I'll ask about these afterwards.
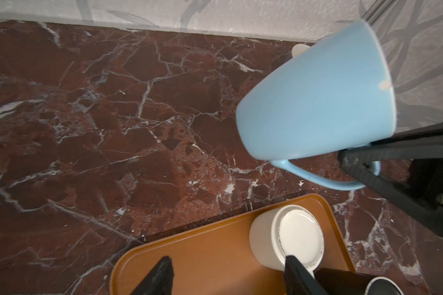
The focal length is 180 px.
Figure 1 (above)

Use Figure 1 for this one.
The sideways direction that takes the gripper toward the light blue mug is right.
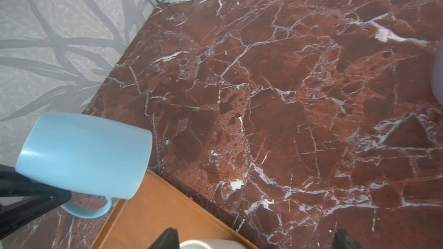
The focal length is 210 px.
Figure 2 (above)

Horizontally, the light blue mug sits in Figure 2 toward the left.
